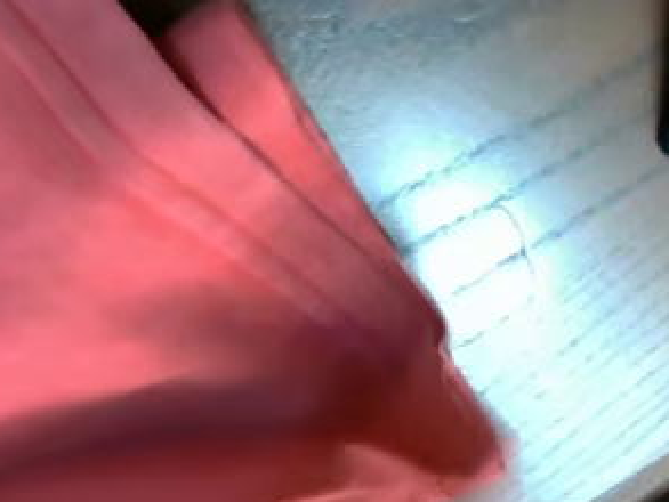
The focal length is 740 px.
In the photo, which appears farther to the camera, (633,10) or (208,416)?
(208,416)

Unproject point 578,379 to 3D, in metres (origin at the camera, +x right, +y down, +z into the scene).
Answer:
(0.067, 0.036, 0.197)

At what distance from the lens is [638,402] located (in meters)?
0.206

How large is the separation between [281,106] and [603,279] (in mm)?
92

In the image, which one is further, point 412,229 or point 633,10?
point 412,229

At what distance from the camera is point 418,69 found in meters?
0.144

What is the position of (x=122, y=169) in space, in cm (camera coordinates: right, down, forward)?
(-3.7, -1.4, 13.6)

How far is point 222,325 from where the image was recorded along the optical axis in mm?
162

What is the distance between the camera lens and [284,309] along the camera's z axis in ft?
0.537

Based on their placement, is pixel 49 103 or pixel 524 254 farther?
pixel 524 254

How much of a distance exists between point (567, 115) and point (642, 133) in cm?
1.9

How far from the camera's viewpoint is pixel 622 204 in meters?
0.168

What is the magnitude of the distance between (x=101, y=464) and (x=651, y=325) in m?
0.142

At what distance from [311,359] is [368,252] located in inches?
1.16

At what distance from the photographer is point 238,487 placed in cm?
17.1

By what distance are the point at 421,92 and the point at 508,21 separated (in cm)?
2.1

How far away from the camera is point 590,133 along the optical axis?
0.513ft

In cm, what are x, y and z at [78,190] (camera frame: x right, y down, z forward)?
(-4.5, -1.0, 13.7)

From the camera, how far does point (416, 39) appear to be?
0.141 meters

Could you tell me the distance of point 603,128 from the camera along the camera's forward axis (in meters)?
0.157

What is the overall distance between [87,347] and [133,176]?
0.040 meters
